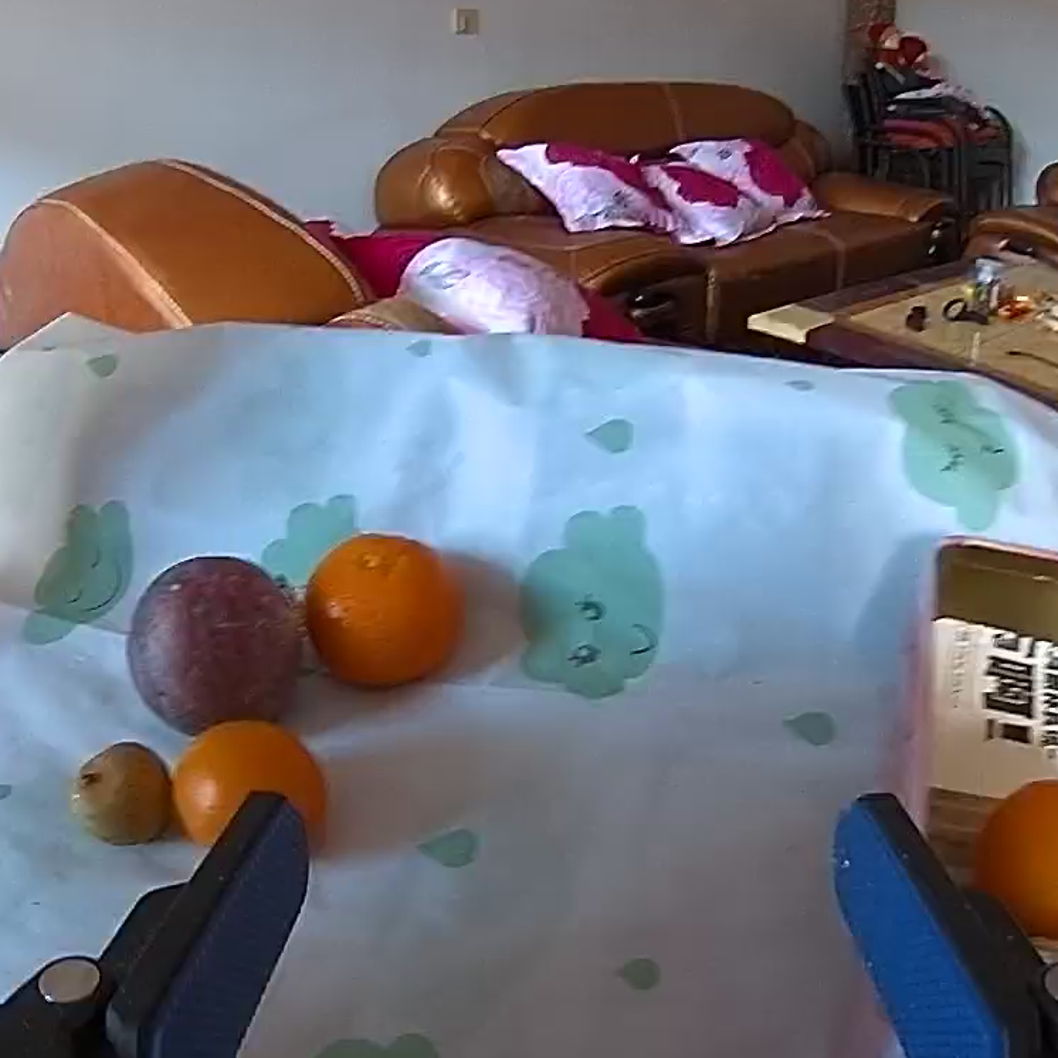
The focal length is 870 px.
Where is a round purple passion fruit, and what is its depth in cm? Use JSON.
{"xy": [217, 644], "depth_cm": 20.9}
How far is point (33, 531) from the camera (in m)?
0.298
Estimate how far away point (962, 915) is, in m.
0.080
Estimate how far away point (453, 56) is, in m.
2.456
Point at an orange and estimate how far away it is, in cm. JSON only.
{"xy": [387, 609], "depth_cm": 23.6}
